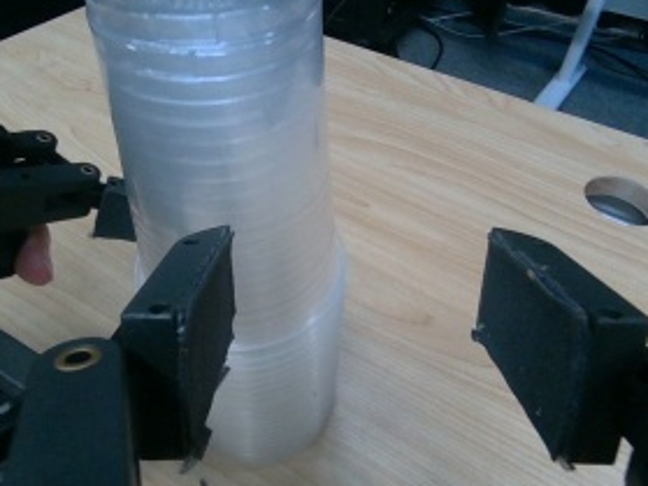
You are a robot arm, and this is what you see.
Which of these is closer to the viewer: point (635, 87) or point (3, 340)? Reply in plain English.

The nearer one is point (3, 340).

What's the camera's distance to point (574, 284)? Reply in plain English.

It's roughly 80 mm from the lens.

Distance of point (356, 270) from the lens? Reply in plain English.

Estimated at 298 mm.

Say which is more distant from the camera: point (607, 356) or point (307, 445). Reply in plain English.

I'd go with point (307, 445).

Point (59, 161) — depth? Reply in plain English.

That's 184 mm.

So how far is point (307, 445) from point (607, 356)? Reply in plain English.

Roughly 174 mm in a straight line.

